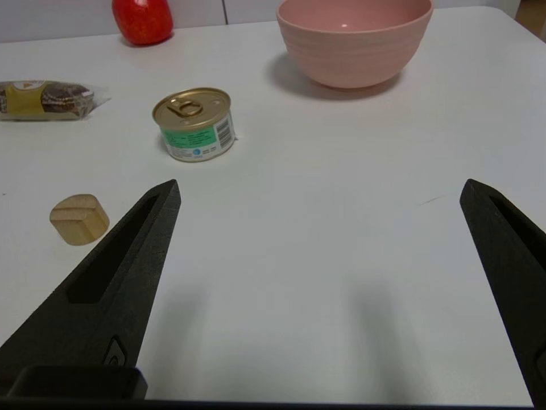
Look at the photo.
Relative to the camera, the pink bowl near (354, 41) sits at a depth of 32 centimetres.
Relative to the camera, the point at (530, 58) sits at a depth of 40 centimetres.
Relative to the camera, the point at (541, 19) sits at a depth of 163 centimetres.
Relative to the camera, the point at (540, 205) sits at a depth of 24 centimetres.
Relative to the camera, the point at (313, 357) sits at a depth of 19 centimetres.
Relative to the camera, the point at (485, 327) sits at a depth of 19 centimetres.
The distance between the lens and the point at (319, 316) is 20 centimetres.
